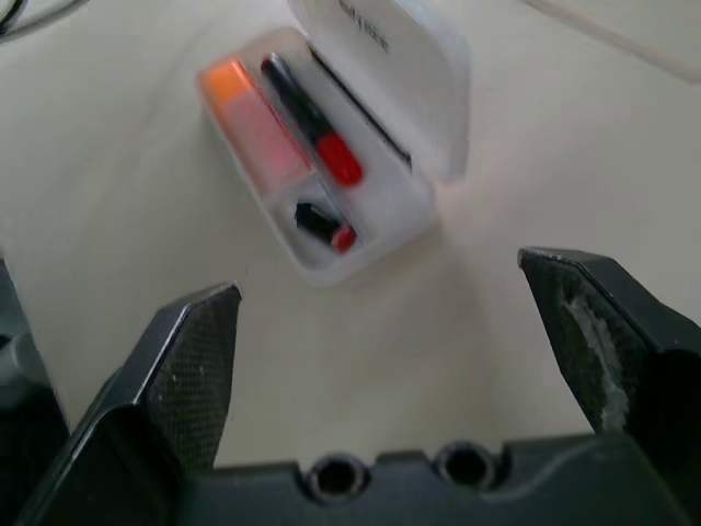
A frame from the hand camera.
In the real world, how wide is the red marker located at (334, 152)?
Around 1.6 cm, I'd say.
